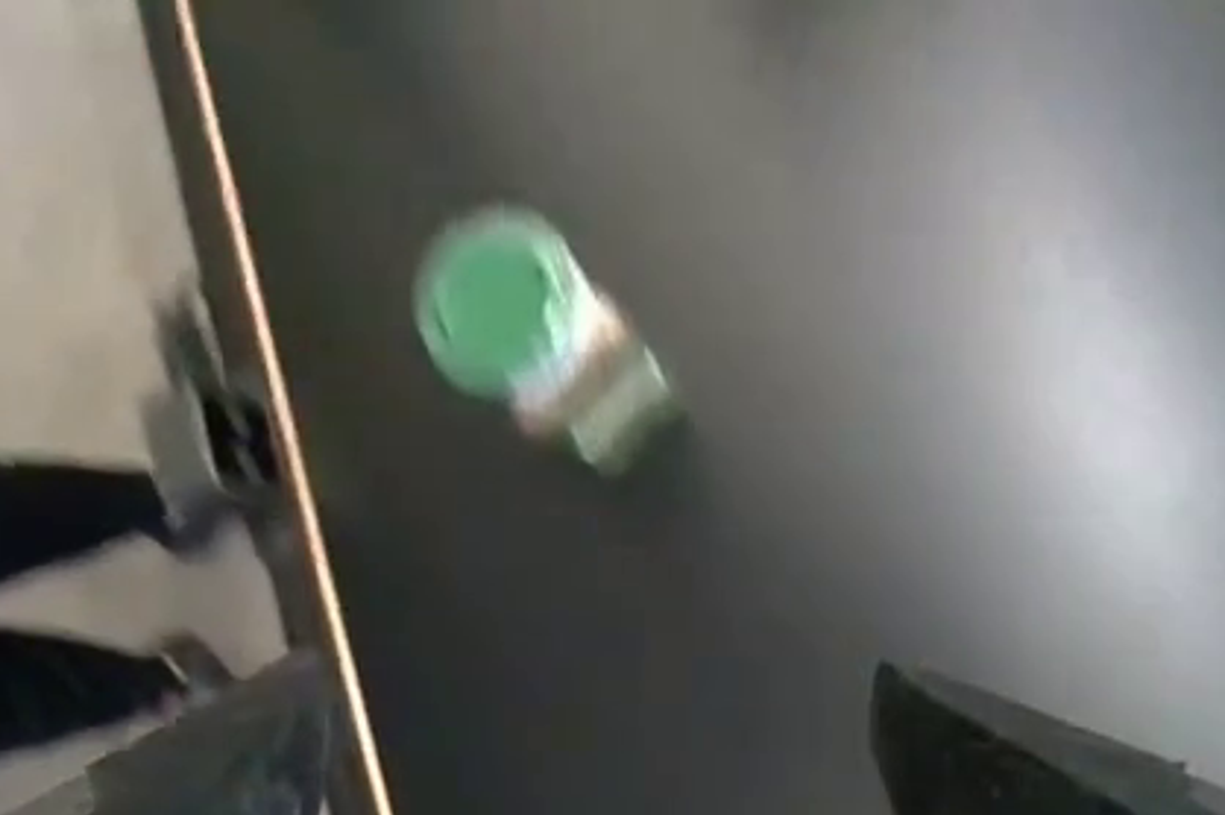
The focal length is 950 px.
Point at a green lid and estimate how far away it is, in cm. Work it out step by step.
Pixel: (499, 279)
Edge pixels: (431, 356), (559, 235)
Apparent size = √((559 - 431)² + (356 - 235)²) = 176 px
Physical size ≈ 4.4 cm
Depth = focal length · physical size / apparent size = 950 · 4.4 / 176 = 23.8 cm
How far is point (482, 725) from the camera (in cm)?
34.7
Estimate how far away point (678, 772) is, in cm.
32.0
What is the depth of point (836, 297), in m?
0.315
